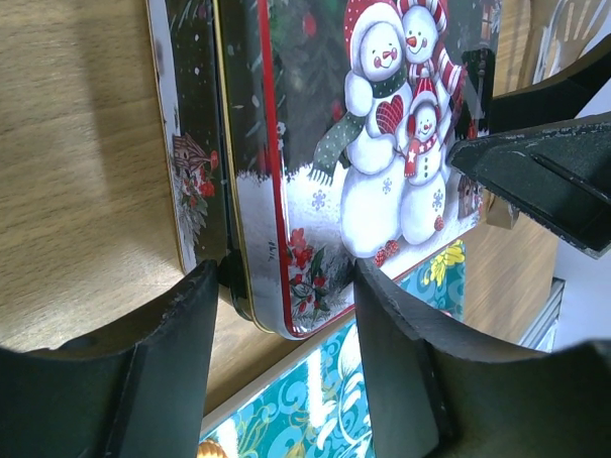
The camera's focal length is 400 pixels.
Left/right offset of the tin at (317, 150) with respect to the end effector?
right by 1.0 centimetres
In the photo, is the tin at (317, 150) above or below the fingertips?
above
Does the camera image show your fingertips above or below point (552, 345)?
above
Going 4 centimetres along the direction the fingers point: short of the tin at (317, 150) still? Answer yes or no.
no
